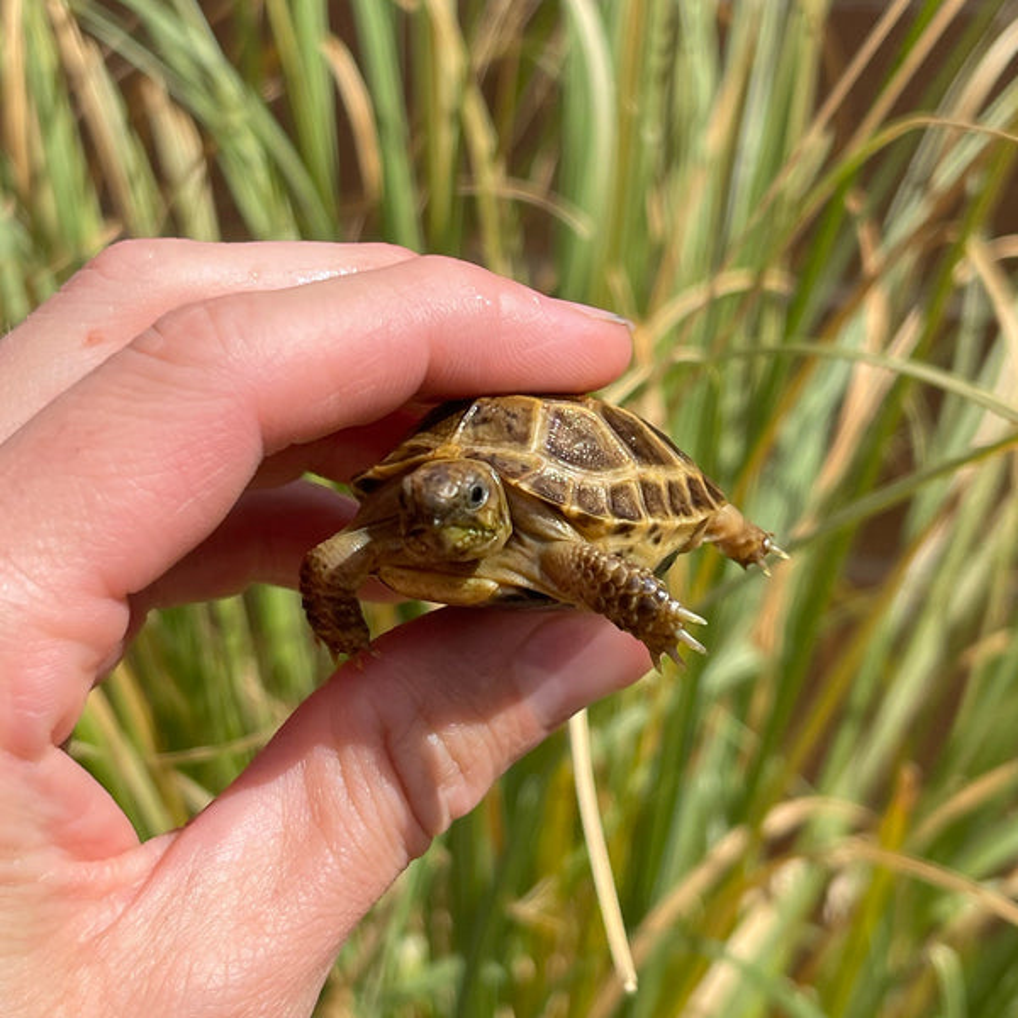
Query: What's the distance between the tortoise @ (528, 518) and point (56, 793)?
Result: around 5.6 centimeters
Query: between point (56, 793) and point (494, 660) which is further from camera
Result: point (494, 660)
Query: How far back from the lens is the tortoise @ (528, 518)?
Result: around 18.3 centimeters
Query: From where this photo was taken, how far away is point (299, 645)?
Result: around 24.8 centimeters
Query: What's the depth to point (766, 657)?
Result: around 23.7 centimeters
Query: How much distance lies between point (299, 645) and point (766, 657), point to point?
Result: around 6.7 centimeters
